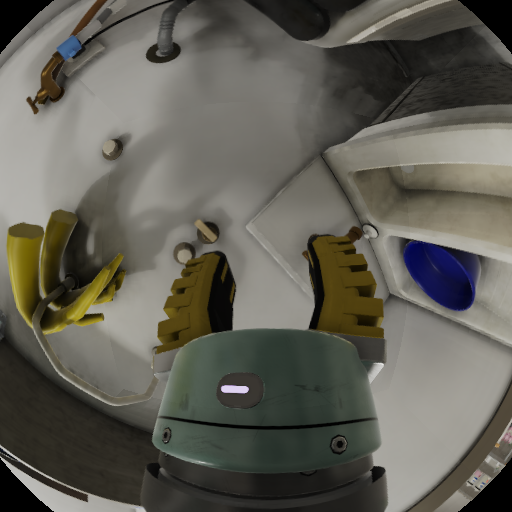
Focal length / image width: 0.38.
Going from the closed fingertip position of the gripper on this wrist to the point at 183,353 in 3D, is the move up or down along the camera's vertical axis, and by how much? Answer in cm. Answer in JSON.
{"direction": "down", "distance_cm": 1.7}

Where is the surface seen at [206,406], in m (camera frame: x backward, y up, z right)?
(-0.030, -0.030, -0.010)

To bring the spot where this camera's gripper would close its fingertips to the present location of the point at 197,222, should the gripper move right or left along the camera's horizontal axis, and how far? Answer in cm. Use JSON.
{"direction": "left", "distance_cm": 8.5}

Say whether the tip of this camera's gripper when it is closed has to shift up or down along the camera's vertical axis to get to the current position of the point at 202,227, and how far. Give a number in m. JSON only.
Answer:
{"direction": "up", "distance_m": 0.048}

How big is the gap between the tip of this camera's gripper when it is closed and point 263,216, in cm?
19.6

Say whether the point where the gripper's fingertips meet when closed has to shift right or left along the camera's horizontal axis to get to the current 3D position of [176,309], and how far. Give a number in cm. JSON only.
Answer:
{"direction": "left", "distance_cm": 4.4}

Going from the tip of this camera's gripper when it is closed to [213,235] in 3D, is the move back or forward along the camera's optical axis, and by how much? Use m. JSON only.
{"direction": "forward", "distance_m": 0.142}

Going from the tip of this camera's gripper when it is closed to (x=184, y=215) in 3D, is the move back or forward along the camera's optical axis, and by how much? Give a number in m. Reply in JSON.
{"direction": "forward", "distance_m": 0.146}

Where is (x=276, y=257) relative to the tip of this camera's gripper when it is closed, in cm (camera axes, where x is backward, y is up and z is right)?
(-20.9, 0.8, 2.6)

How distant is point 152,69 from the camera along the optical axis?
0.182 metres

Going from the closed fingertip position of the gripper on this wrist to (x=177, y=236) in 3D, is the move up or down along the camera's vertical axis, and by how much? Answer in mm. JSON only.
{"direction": "up", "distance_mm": 39}

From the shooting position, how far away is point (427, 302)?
36.8 centimetres

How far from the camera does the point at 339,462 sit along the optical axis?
1.9 centimetres

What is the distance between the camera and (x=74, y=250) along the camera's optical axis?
0.206m

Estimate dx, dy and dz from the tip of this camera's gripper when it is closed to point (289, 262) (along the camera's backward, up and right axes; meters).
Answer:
(-0.218, 0.000, 0.050)

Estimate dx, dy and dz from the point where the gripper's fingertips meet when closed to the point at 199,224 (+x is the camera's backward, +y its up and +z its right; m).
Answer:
(-0.132, 0.052, -0.082)

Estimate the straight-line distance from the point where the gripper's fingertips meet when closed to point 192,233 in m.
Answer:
0.190

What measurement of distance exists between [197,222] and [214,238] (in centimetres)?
3.2
